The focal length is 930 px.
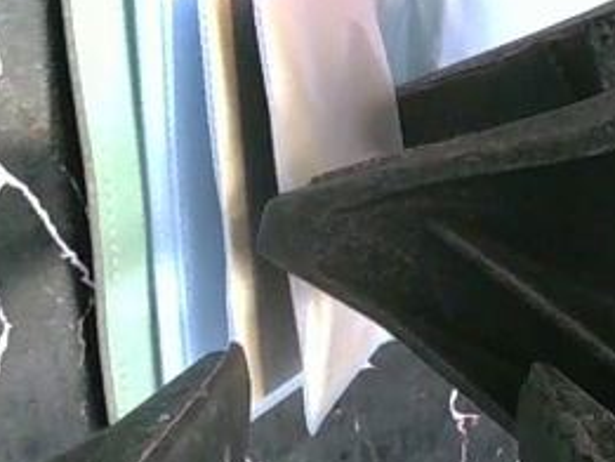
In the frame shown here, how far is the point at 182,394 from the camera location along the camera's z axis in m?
0.122

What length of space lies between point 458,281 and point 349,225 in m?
0.022

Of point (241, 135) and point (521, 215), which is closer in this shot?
point (521, 215)

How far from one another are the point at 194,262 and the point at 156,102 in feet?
0.116

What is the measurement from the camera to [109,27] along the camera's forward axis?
0.574 ft

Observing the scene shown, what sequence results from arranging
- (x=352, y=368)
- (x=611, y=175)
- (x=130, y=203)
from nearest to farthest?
1. (x=611, y=175)
2. (x=130, y=203)
3. (x=352, y=368)

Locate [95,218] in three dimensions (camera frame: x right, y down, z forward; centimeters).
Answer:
(-4.1, -0.2, 18.3)

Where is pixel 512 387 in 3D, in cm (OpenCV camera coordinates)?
(3.4, 2.6, 15.2)

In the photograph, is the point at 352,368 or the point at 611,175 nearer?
the point at 611,175

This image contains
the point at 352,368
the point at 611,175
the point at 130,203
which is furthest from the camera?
the point at 352,368

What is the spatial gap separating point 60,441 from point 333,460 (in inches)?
3.11

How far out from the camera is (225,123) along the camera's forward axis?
0.622 feet

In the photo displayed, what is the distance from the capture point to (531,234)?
145 mm

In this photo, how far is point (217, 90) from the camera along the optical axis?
186 mm

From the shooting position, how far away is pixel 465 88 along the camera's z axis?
0.197 m

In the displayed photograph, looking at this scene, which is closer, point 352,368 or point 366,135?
point 366,135

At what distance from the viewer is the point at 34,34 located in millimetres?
169

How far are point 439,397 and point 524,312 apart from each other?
0.120 metres

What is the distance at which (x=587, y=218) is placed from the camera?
13.9 centimetres

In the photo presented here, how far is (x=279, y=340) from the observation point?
218 mm

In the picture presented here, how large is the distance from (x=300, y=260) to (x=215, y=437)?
58 mm

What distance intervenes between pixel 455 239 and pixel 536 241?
0.014 m

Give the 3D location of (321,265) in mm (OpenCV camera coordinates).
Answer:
(3, 6, 170)
